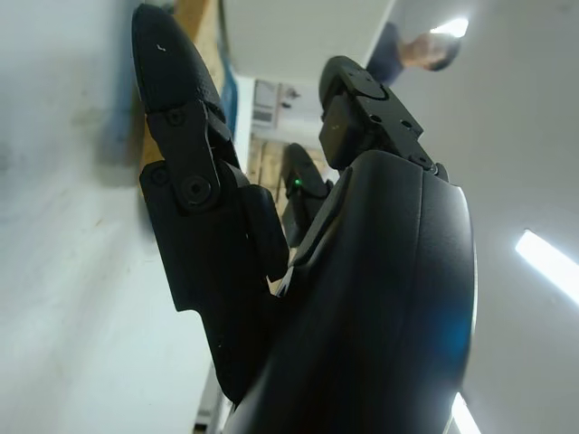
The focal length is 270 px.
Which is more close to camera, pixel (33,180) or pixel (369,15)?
Pixel (33,180).
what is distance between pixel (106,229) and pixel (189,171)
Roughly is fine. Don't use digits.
Ten centimetres.
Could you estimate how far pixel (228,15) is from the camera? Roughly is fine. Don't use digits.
Twenty-eight centimetres.
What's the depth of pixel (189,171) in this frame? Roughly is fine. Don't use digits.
Seven centimetres.
